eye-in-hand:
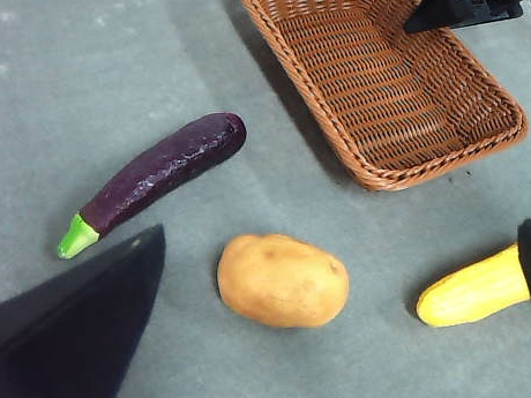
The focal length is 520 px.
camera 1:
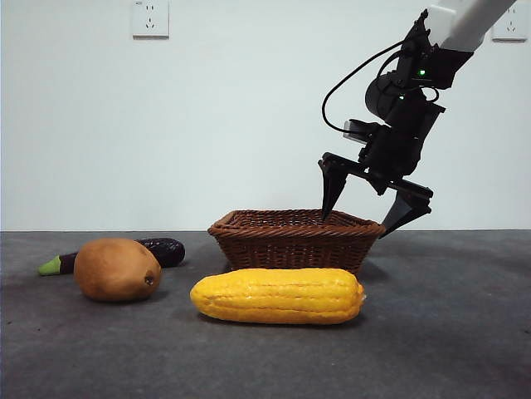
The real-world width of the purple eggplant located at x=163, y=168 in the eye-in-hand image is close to 3.7 centimetres.
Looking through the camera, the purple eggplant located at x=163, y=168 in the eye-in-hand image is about 40.4 centimetres away.
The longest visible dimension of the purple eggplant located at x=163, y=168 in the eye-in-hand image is 15.7 centimetres.
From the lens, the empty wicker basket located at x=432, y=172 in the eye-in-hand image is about 42.9 centimetres away.
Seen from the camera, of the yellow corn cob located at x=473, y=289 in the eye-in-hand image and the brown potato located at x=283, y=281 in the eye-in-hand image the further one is the yellow corn cob.
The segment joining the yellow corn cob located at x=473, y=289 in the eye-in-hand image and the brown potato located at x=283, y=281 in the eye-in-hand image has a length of 15.0 centimetres.
